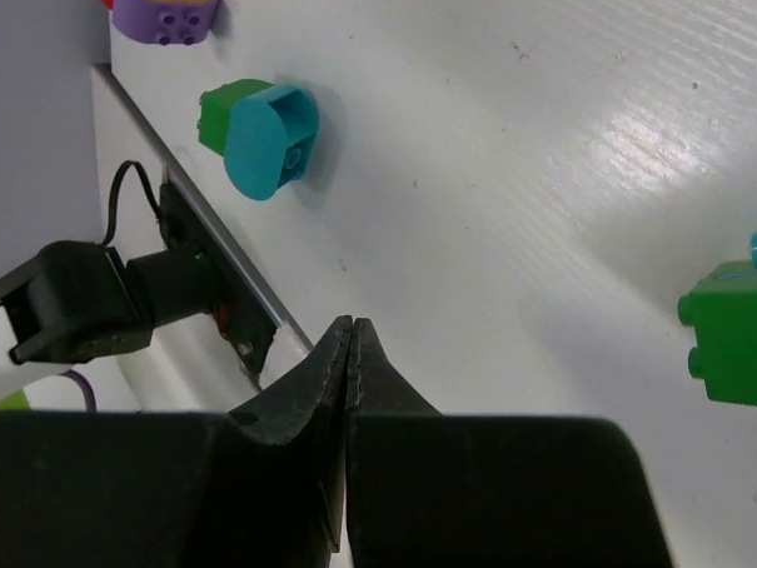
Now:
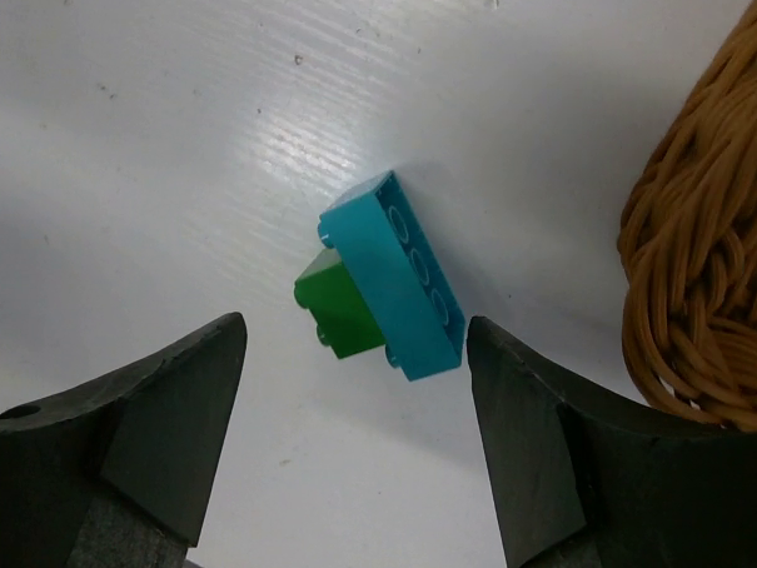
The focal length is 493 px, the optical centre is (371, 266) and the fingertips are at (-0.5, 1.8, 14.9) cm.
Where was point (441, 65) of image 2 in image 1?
out of view
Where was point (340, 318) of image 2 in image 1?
[728, 350]
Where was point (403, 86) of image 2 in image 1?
out of view
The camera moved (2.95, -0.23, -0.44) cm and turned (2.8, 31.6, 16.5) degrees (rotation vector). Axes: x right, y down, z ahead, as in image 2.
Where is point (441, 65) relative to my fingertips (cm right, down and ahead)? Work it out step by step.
Same point in image 1: out of view, so can't triangulate
Depth: about 15.4 cm
Right of the camera = (x - centre x) * depth / focal length = (441 - 371) * 15.4 / 493 = 2.2 cm
Down from the camera = (y - centre y) * depth / focal length = (65 - 266) * 15.4 / 493 = -6.3 cm
From the fingertips = (right, down, depth) - fingertips = (2.2, -6.3, 15.4) - (-0.5, 1.8, 14.9) = (2.7, -8.1, 0.5) cm
Between the fingers? no
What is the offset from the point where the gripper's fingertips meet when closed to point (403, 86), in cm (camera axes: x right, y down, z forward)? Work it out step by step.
Same point in image 1: out of view, so can't triangulate
Depth: about 15.9 cm
Right of the camera = (x - centre x) * depth / focal length = (403 - 371) * 15.9 / 493 = 1.0 cm
Down from the camera = (y - centre y) * depth / focal length = (86 - 266) * 15.9 / 493 = -5.8 cm
From the fingertips = (right, down, depth) - fingertips = (1.0, -5.8, 15.9) - (-0.5, 1.8, 14.9) = (1.5, -7.6, 1.0) cm
Between the fingers? no
